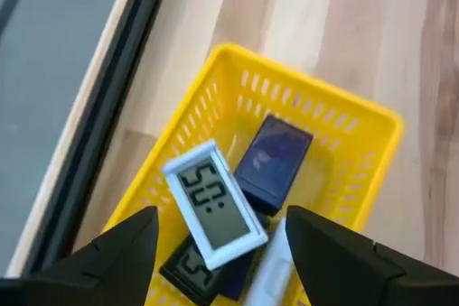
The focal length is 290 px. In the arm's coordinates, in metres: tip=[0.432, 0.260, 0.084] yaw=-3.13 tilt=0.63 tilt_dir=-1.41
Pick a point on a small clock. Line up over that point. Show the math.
Small clock: at (228, 233)
Where the gripper would land: (226, 224)
Offset right in the picture ≈ 0.001 m
Offset up in the picture ≈ -0.005 m
Picture right, in the arm's axes = (cos(yaw), sin(yaw)) = (cos(-3.13), sin(-3.13)) = (-1.000, -0.012)
Picture up, in the arm's axes = (-sin(yaw), cos(yaw)) = (0.012, -1.000)
Move = offset right · picture right + offset up · picture up = 0.001 · (-1.000, -0.012) + (-0.005) · (0.012, -1.000) = (-0.001, 0.005) m
Target = tip + move = (0.432, 0.260) + (-0.001, 0.005) = (0.431, 0.265) m
Distance to move = √((-0.001)² + 0.005²) = 0.005 m
Lined up before the move (within 0.02 m)? 0.005 < 0.02, so yes
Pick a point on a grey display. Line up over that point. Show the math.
Grey display: at (211, 201)
Where the gripper would land: (226, 224)
Offset right in the picture ≈ -0.007 m
Offset up in the picture ≈ 0.011 m
Picture right, in the arm's axes = (cos(yaw), sin(yaw)) = (cos(-3.13), sin(-3.13)) = (-1.000, -0.012)
Picture up, in the arm's axes = (-sin(yaw), cos(yaw)) = (0.012, -1.000)
Move = offset right · picture right + offset up · picture up = -0.007 · (-1.000, -0.012) + 0.011 · (0.012, -1.000) = (0.007, -0.011) m
Target = tip + move = (0.432, 0.260) + (0.007, -0.011) = (0.439, 0.249) m
Distance to move = √(0.007² + (-0.011)²) = 0.013 m
Lined up before the move (within 0.02 m)? 0.013 < 0.02, so yes
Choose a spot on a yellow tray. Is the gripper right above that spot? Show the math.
Yellow tray: at (246, 88)
Where the gripper would land: (226, 224)
Offset right in the picture ≈ 0.015 m
Offset up in the picture ≈ 0.088 m
Picture right, in the arm's axes = (cos(yaw), sin(yaw)) = (cos(-3.13), sin(-3.13)) = (-1.000, -0.012)
Picture up, in the arm's axes = (-sin(yaw), cos(yaw)) = (0.012, -1.000)
Move = offset right · picture right + offset up · picture up = 0.015 · (-1.000, -0.012) + 0.088 · (0.012, -1.000) = (-0.014, -0.088) m
Target = tip + move = (0.432, 0.260) + (-0.014, -0.088) = (0.418, 0.172) m
Distance to move = √((-0.014)² + (-0.088)²) = 0.089 m
Lined up (within 0.02 m)? 0.089 ≥ 0.02, so no
